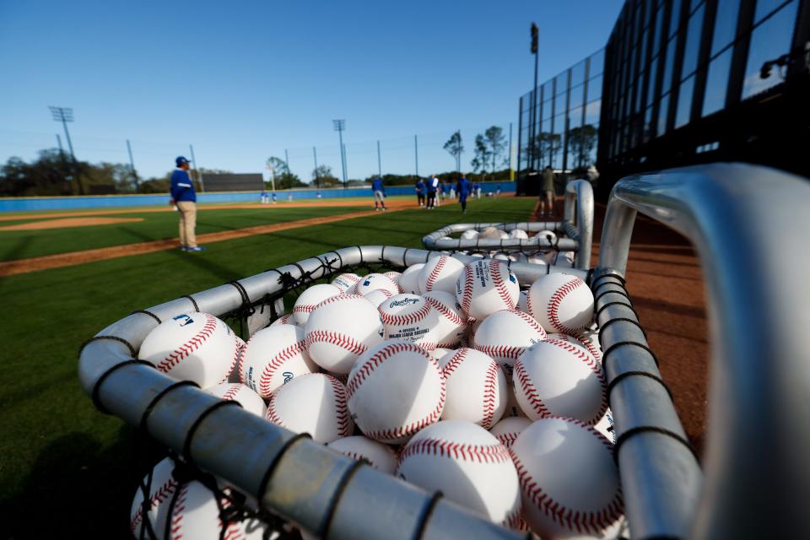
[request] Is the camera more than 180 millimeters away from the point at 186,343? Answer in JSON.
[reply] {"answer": true}
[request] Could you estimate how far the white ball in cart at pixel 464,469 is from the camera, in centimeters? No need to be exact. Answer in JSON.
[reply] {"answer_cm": 25}
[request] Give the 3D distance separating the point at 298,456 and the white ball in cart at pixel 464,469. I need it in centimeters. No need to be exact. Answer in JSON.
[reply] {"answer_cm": 11}
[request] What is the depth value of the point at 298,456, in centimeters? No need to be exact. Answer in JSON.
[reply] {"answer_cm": 18}
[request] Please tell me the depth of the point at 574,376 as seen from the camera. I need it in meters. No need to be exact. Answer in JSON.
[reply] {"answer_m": 0.30}
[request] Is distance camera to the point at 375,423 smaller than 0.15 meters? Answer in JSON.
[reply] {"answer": false}
